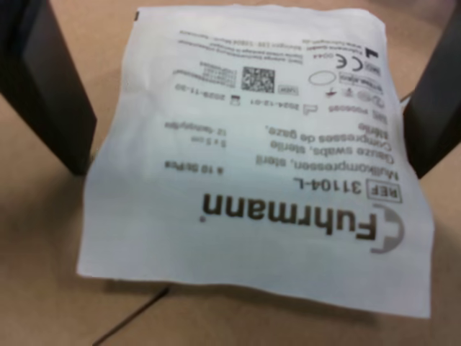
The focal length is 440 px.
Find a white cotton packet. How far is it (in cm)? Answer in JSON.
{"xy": [250, 167], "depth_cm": 9.4}
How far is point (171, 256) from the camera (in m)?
0.089
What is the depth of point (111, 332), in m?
0.098
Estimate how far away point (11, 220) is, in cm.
11.4
